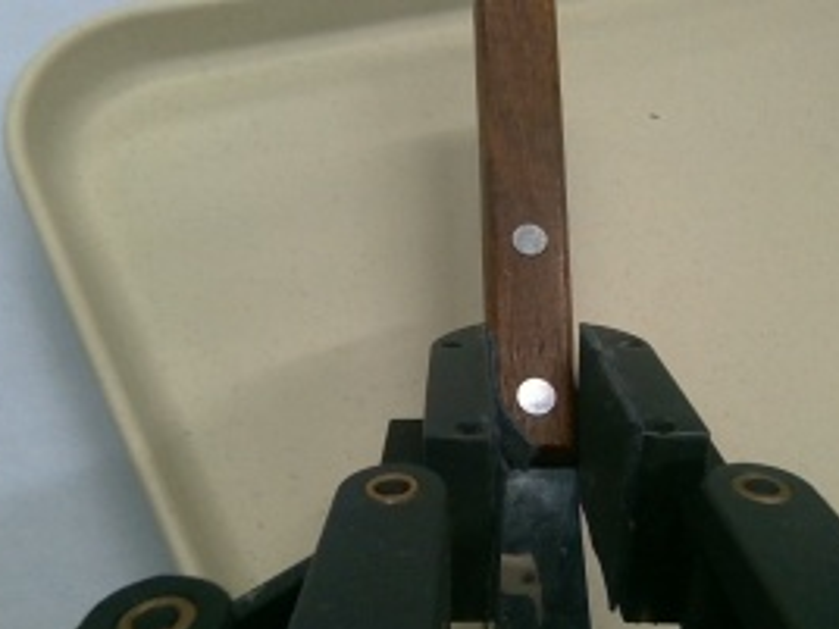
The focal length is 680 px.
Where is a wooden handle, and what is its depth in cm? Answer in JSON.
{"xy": [524, 201], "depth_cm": 10.5}
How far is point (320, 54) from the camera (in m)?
0.159
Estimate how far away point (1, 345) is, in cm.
11.6
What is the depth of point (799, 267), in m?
0.170
